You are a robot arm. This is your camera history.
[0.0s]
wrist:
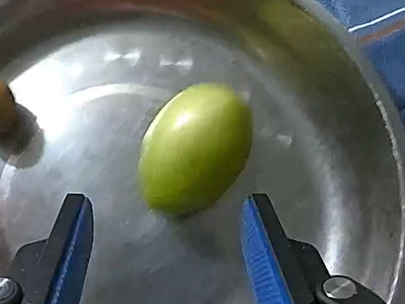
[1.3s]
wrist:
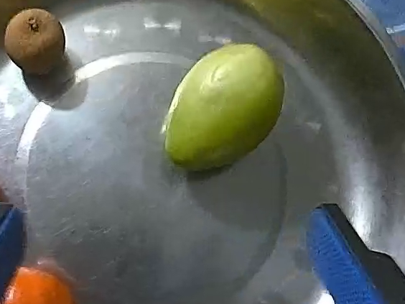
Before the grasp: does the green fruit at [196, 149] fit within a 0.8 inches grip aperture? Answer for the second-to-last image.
no
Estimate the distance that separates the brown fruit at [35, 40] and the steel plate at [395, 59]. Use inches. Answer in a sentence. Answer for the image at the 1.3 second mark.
The 3D distance between the brown fruit at [35, 40] and the steel plate at [395, 59] comes to 6.1 inches.
